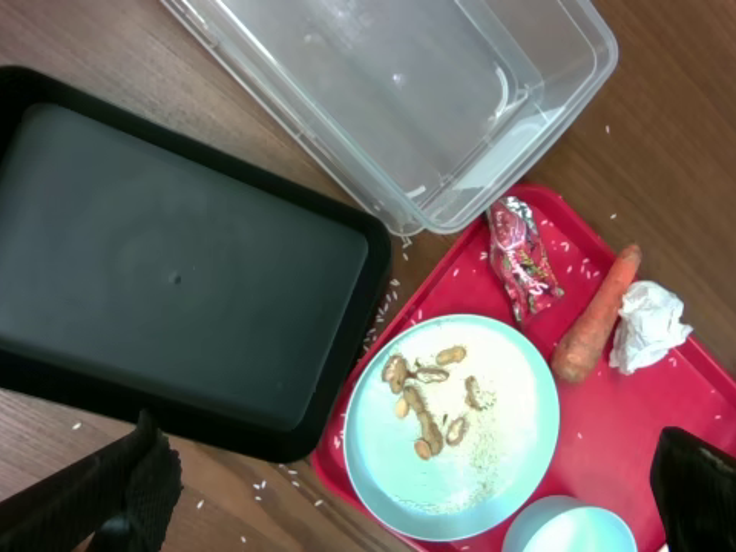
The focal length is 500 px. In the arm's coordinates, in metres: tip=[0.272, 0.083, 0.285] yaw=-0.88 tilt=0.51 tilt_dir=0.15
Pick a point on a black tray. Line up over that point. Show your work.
Black tray: at (154, 281)
Going straight down, the gripper lands at: (307, 310)
Offset right in the image ≈ -0.106 m
Offset up in the image ≈ 0.022 m
Image right, in the arm's axes = (cos(yaw), sin(yaw)) = (cos(-0.88), sin(-0.88)) = (0.637, -0.771)
Image up, in the arm's axes = (-sin(yaw), cos(yaw)) = (0.771, 0.637)
Move = offset right × image right + offset up × image up = -0.106 × (0.637, -0.771) + 0.022 × (0.771, 0.637) = (-0.051, 0.096) m
Target = tip + move = (0.272, 0.083) + (-0.051, 0.096) = (0.221, 0.179) m
Length of the move = √((-0.051)² + 0.096²) = 0.109 m
Lined up to begin with (within 0.02 m)? 0.109 ≥ 0.02, so no
